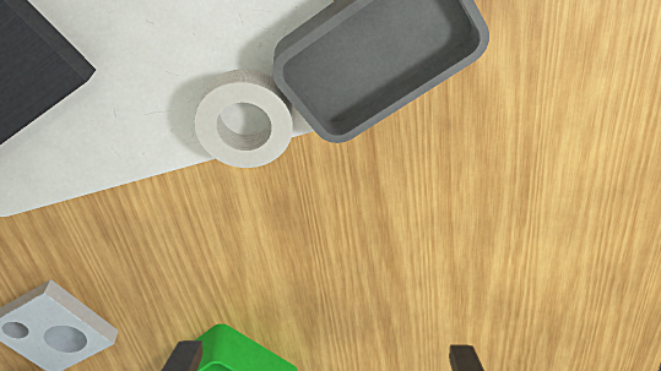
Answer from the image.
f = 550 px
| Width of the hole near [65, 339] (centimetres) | 3.1 |
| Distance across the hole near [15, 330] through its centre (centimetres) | 1.8 |
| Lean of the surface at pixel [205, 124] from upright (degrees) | 90 |
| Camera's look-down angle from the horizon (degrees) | 55 |
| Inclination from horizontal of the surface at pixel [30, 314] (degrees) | 0 |
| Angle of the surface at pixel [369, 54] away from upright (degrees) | 90 |
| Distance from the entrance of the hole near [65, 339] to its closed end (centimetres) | 1.3 |
